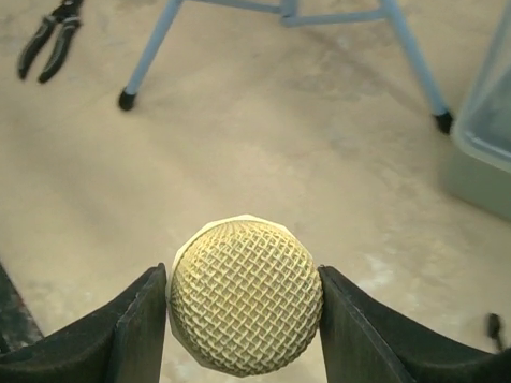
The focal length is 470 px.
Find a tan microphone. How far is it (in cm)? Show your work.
Location: (244, 289)
Edges: (226, 372), (264, 220)
Size in pixels = sqrt((264 - 226)^2 + (372 - 220)^2) = 157 px
True size: about 4.1 cm
Distance from the camera = focal length * true size / size in pixels = 470 * 4.1 / 157 = 12.3 cm
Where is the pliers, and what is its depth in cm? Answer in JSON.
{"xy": [63, 15], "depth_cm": 62.6}
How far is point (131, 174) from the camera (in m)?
0.518
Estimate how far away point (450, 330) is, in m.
0.416
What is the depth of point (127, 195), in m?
0.506
